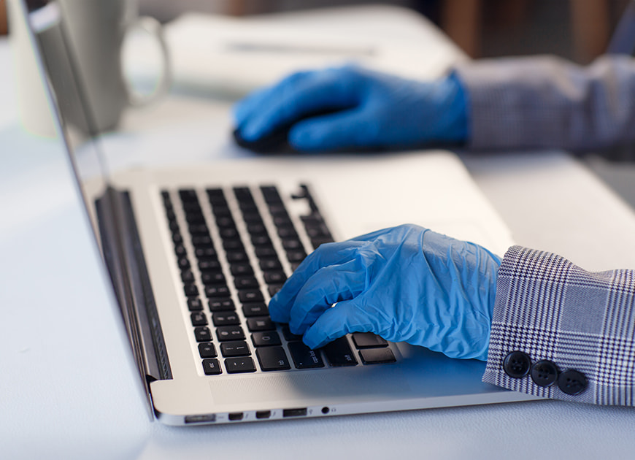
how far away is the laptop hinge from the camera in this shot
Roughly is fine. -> Somewhere near 66 cm.
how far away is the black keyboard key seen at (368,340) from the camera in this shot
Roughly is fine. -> Somewhere near 62 cm.
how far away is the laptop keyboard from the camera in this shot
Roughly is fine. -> Somewhere near 66 cm.
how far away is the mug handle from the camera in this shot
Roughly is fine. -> Somewhere near 90 cm.
